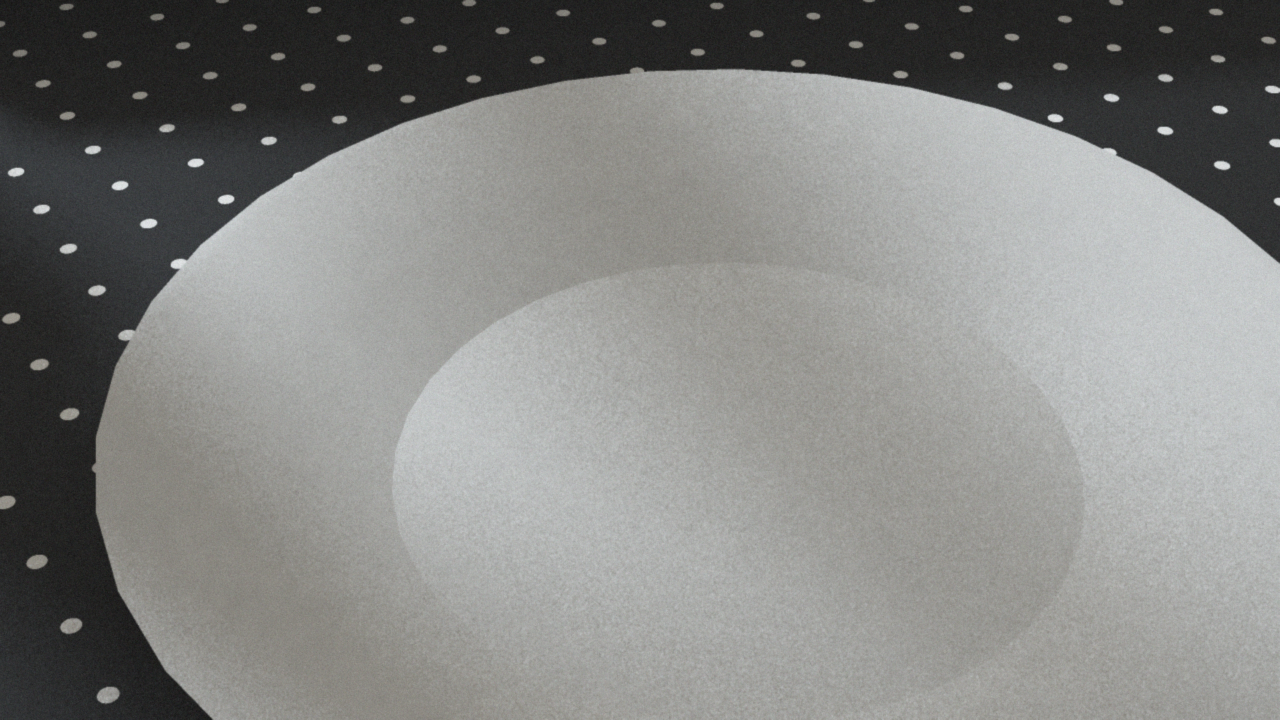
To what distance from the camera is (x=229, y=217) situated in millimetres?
303

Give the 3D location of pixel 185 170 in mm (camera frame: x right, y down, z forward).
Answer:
(-77, -32, 315)

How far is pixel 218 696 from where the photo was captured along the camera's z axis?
0.199m

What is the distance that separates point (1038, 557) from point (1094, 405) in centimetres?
3.0

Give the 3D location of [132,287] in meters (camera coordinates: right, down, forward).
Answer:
(-0.079, -0.011, 0.288)

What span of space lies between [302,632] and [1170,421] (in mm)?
117

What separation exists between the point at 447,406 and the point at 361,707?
64mm

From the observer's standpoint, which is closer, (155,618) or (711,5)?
(155,618)

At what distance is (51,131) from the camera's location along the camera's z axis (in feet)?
1.065

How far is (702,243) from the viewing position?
0.944ft

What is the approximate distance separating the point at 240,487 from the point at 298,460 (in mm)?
11

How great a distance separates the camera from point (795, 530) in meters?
0.239

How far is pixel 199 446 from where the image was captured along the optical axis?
237 millimetres

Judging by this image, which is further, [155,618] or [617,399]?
[617,399]

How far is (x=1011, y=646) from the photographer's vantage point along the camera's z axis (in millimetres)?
223

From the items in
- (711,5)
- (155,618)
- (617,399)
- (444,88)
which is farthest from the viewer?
(711,5)

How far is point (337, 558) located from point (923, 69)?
0.539 feet

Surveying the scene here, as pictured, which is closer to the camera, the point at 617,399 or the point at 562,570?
the point at 562,570

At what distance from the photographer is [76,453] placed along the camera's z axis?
0.844 ft

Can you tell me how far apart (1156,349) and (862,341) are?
41 mm

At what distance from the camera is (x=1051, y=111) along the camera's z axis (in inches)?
13.00

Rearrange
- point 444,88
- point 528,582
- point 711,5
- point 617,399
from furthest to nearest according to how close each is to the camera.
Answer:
point 711,5 → point 444,88 → point 617,399 → point 528,582

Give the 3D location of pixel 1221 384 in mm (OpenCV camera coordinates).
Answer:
(78, 3, 249)
